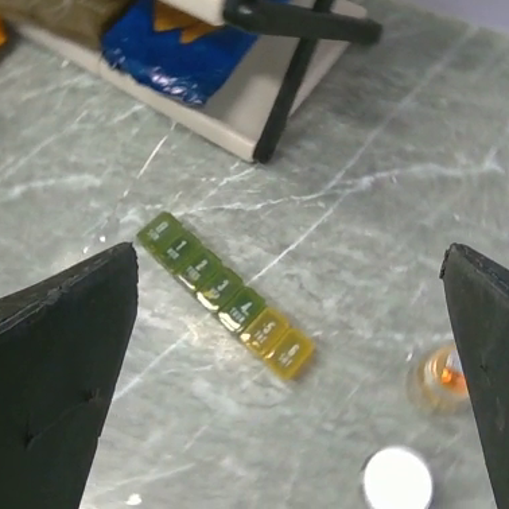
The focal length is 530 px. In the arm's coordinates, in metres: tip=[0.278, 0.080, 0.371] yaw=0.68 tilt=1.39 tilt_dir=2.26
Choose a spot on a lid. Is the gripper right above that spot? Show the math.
Lid: pixel (397, 477)
Spot straight below the gripper: (325, 408)
Error right in the image ≈ 0.053 m
Error up in the image ≈ -0.054 m
Image right, in the arm's axes = (cos(yaw), sin(yaw)) = (cos(0.68), sin(0.68)) = (0.778, 0.629)
Image up, in the arm's axes = (-sin(yaw), cos(yaw)) = (-0.629, 0.778)
Move = error right · image right + error up · image up = 0.053 · (0.778, 0.629) + (-0.054) · (-0.629, 0.778) = (0.075, -0.009) m
Target = tip + move = (0.278, 0.080) + (0.075, -0.009) = (0.353, 0.071) m
Distance to move = √(0.075² + (-0.009)²) = 0.076 m
Lined up (within 0.02 m)? 0.076 ≥ 0.02, so no
